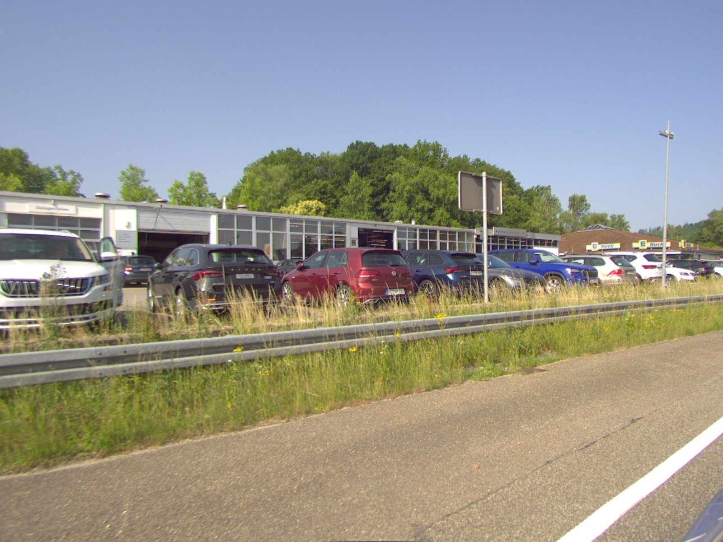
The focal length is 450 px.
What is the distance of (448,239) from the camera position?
41.2 metres

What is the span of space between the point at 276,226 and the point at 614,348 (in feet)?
89.3

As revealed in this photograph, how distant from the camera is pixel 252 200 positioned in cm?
7980

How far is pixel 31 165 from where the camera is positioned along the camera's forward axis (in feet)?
229

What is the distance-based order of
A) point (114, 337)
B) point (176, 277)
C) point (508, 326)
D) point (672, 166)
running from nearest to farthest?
point (114, 337)
point (508, 326)
point (176, 277)
point (672, 166)

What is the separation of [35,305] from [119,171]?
7802 cm

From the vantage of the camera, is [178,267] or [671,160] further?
[671,160]

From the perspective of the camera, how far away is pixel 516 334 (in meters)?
8.06

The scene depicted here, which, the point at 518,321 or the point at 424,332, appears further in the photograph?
the point at 518,321

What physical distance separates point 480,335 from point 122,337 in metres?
5.34

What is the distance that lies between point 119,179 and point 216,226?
54099 millimetres

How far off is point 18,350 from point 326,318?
363 cm

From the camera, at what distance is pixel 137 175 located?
238ft

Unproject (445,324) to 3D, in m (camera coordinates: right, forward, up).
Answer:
(1.27, 6.68, -0.78)

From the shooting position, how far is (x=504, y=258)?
14901 millimetres

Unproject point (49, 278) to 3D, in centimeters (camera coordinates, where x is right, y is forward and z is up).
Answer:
(-321, 476, -8)

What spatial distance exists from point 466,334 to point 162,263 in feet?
21.9

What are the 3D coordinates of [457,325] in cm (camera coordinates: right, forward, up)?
(165, 762, -90)

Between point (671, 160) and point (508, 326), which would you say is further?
point (671, 160)

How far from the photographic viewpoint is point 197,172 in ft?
252

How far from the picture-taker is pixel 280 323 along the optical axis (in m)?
6.40

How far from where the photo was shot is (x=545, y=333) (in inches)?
337

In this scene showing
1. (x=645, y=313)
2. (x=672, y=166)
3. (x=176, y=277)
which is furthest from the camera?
(x=672, y=166)
